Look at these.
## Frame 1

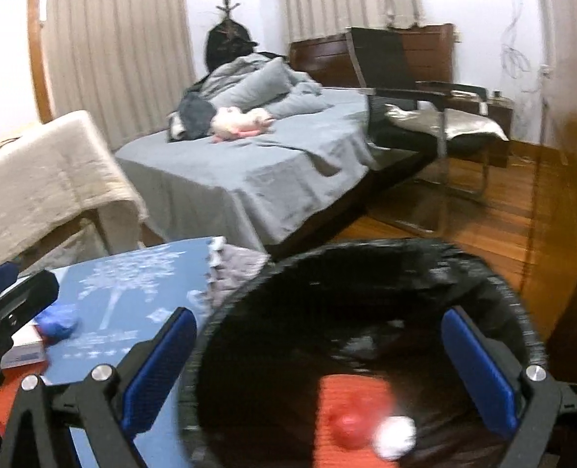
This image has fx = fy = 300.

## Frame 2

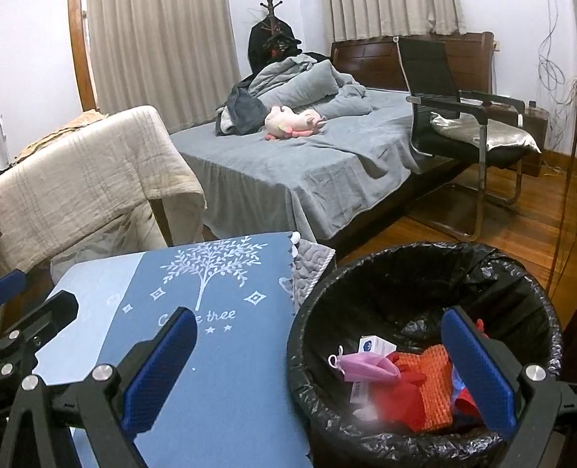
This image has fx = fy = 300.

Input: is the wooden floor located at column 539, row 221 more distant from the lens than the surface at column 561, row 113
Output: No.
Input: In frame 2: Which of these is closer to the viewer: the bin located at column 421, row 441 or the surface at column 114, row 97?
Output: bin located at column 421, row 441
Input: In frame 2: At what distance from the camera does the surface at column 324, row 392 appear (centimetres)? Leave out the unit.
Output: 29.4
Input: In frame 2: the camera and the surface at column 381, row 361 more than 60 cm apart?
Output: No.
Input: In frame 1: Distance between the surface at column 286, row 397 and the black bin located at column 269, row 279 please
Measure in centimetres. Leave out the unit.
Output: 14.7
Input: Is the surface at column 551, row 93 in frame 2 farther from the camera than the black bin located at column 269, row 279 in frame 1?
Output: Yes.
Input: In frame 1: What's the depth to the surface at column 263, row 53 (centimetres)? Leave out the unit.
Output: 168.0
